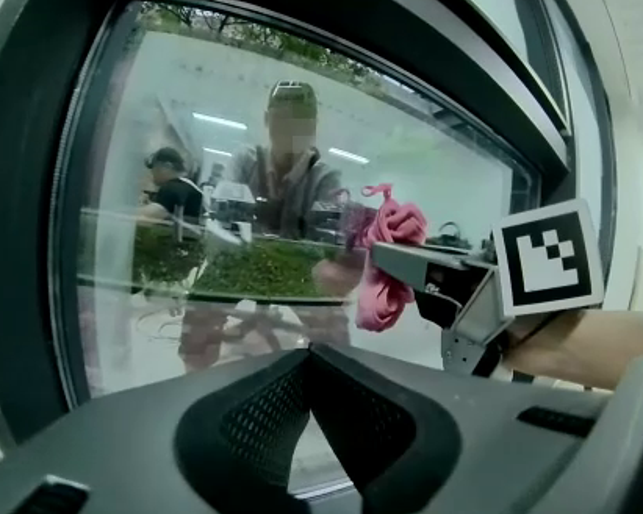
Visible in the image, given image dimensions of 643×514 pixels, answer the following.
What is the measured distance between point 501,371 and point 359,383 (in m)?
0.18

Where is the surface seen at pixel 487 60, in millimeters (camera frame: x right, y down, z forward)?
(222, -248, 208)

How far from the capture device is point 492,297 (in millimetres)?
143

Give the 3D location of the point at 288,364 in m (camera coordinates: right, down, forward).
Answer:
(-0.013, 0.045, 0.093)

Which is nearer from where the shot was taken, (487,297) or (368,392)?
(368,392)

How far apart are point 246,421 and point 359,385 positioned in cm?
3.9

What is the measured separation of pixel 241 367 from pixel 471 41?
38.9cm

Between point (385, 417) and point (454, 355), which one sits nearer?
point (385, 417)

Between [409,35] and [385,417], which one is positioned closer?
[385,417]

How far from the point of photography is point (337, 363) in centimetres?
9.1

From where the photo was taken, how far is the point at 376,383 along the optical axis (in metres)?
0.07

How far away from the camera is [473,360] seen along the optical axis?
16.6cm

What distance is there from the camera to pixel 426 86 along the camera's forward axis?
0.27 m

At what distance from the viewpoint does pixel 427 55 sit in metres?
0.21

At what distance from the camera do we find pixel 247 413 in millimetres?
66

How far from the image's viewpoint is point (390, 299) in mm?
237

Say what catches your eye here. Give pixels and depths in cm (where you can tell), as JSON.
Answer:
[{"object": "glass", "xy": [227, 164]}, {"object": "cloth", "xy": [384, 302], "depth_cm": 23.4}]

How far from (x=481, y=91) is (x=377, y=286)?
12.21 inches
